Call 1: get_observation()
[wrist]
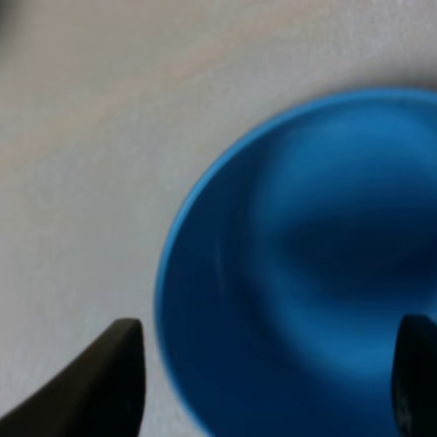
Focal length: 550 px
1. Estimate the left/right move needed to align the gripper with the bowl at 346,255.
For the fingers to line up with the bowl at 346,255, the hand should shift 31 mm right.
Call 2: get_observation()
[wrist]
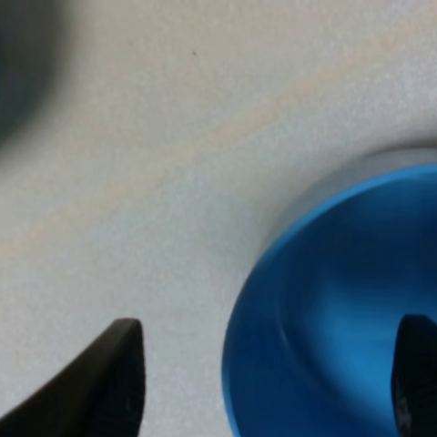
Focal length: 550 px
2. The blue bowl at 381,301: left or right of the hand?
Relative to the gripper, the blue bowl at 381,301 is on the right.
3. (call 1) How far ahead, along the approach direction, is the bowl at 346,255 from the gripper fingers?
Looking down the gripper's axis, the fingertips are behind the bowl at 346,255 by 73 mm.
